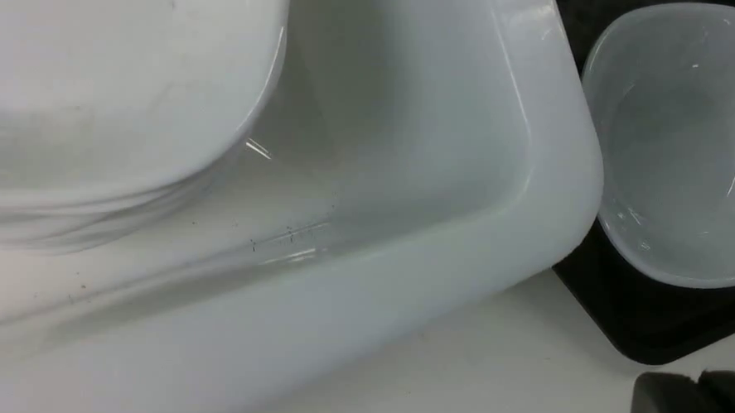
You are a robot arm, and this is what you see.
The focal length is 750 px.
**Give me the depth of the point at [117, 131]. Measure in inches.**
7.5

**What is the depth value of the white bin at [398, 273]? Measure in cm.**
17.6

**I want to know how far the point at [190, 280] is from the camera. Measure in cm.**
30.2

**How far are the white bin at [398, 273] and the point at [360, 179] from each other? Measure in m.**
0.143

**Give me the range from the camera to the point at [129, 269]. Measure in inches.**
11.7

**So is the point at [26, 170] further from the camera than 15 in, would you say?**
No

